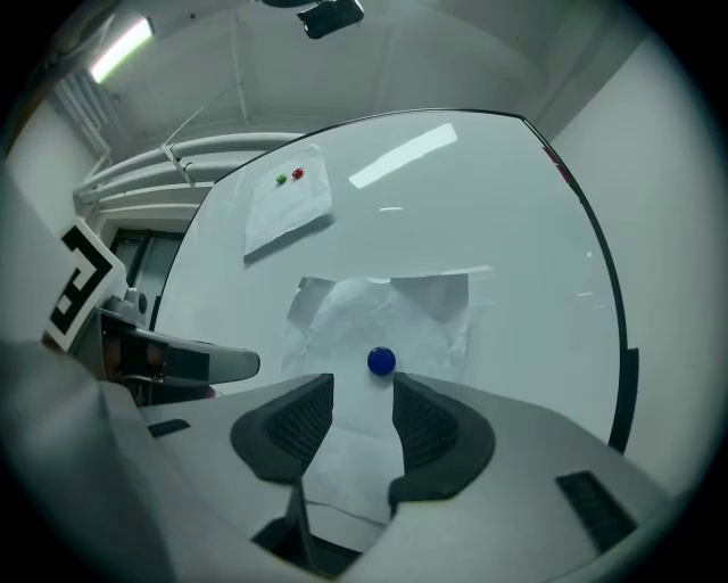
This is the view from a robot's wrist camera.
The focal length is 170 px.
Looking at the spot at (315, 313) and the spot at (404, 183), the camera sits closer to the spot at (315, 313).
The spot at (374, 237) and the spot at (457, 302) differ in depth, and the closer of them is the spot at (457, 302).
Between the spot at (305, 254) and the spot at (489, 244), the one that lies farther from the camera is the spot at (305, 254).
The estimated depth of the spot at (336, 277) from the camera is 0.224m.
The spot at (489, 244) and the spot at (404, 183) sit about 0.159m from each other.
